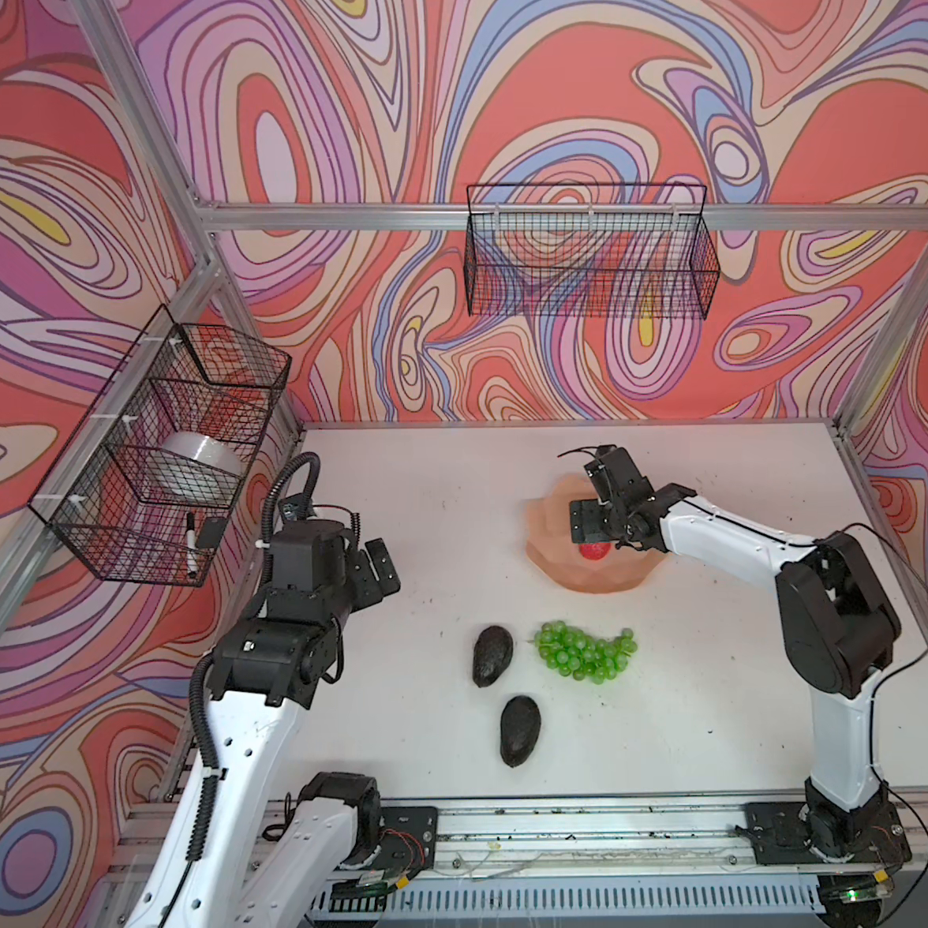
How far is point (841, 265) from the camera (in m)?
1.022
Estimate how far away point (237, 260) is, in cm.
98.0
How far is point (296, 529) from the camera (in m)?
0.544
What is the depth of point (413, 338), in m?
1.116
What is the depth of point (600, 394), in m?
1.237
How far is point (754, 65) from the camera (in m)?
0.801
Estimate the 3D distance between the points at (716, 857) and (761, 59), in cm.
106.4
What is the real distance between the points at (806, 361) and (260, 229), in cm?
103.6
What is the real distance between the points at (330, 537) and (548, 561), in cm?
50.4
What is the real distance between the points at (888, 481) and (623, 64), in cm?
88.0
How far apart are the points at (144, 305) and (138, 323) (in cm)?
4.8
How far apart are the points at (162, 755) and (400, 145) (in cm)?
95.7
